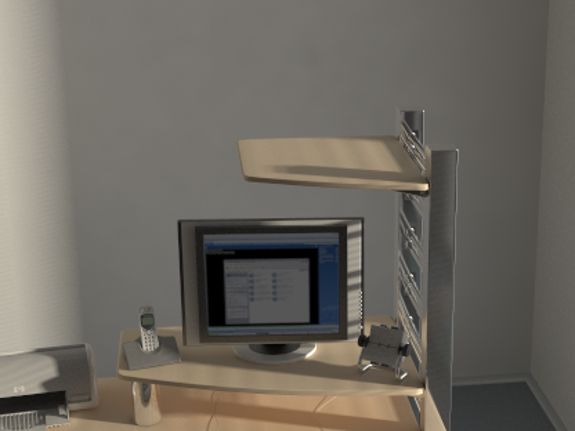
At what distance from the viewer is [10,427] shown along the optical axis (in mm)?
3528

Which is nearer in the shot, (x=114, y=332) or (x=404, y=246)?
(x=404, y=246)

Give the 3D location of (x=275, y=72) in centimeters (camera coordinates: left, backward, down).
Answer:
(4, -495, -57)

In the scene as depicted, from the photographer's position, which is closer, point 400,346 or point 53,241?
point 400,346

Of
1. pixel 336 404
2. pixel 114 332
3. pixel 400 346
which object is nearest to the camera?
pixel 400 346

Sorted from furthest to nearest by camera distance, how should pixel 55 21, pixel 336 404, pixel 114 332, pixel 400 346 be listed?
1. pixel 114 332
2. pixel 55 21
3. pixel 336 404
4. pixel 400 346

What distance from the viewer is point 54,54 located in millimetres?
4859

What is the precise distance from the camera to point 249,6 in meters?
4.86

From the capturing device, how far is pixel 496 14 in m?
4.95

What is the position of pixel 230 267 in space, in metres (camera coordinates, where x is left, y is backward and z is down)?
(0.16, -3.47, 0.15)

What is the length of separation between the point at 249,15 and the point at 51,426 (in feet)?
6.59

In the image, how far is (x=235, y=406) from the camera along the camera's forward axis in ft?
11.9

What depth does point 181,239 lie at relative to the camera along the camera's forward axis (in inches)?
136

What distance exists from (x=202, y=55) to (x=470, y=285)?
1515 millimetres

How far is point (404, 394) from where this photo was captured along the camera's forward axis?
3.34m

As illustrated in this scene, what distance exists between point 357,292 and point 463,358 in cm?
203

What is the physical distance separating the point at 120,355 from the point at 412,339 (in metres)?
0.87

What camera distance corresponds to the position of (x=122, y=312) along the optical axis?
5.20m

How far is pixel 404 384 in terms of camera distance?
3.37m

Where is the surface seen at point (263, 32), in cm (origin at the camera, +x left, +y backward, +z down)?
(9, -489, -72)

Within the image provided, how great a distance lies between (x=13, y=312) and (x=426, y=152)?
2.52 m

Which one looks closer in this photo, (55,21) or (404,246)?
(404,246)

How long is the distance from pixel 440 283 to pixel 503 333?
2.22m
